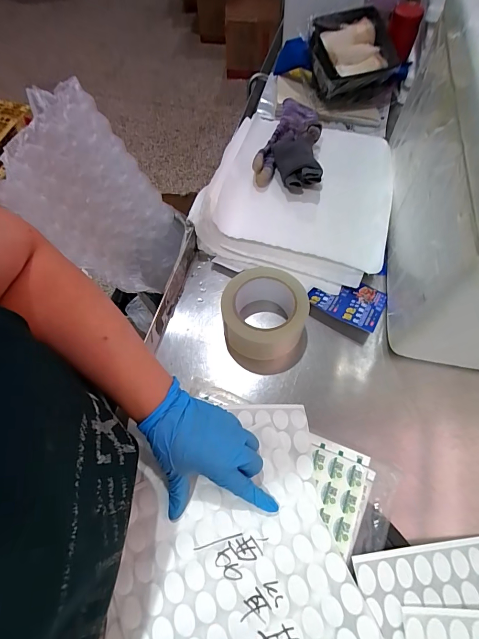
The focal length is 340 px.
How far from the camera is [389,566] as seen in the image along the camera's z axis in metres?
0.338

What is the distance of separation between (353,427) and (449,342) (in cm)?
15.2

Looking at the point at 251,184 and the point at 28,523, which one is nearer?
the point at 28,523

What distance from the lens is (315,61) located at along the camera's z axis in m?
0.573

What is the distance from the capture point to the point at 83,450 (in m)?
0.230

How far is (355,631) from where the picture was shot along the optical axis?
30.9 cm

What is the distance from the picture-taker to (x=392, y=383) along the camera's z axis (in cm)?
45.1

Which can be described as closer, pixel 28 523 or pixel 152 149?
pixel 28 523

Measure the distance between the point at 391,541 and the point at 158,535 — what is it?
0.238 m

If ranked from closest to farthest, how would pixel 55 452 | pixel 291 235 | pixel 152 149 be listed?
pixel 55 452 < pixel 291 235 < pixel 152 149

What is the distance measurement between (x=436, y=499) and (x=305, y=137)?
51.8cm

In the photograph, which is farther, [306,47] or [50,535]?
[306,47]

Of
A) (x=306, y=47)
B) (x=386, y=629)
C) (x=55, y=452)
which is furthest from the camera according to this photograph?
(x=306, y=47)

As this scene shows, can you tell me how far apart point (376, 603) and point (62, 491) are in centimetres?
31.2

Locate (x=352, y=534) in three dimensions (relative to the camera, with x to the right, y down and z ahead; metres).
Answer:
(0.114, 0.218, 0.345)

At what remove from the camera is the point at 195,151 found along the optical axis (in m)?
1.878

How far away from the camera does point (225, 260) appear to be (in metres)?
0.534

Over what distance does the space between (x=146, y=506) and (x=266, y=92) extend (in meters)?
0.735

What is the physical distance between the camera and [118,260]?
20.62 inches

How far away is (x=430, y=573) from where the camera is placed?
0.341 metres

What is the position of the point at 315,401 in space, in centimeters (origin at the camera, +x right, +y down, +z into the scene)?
(9.8, 10.6, 44.3)

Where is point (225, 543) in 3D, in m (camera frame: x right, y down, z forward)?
(-0.014, 0.223, 0.340)

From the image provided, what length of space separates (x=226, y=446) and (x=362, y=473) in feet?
0.515
